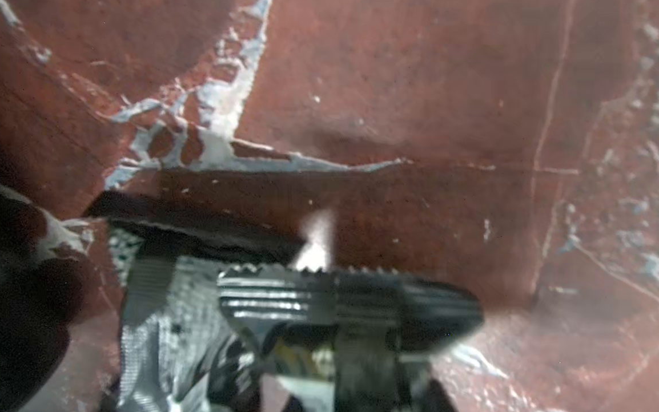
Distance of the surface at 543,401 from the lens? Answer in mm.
Around 108 millimeters.
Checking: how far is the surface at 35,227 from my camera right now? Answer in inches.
About 5.5 inches from the camera.
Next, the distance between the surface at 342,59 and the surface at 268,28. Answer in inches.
About 0.7 inches apart.
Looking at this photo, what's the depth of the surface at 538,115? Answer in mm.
It's about 80 millimeters away.
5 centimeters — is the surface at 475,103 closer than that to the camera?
No.
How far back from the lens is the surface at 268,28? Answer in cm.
Close to 9.0 centimeters.
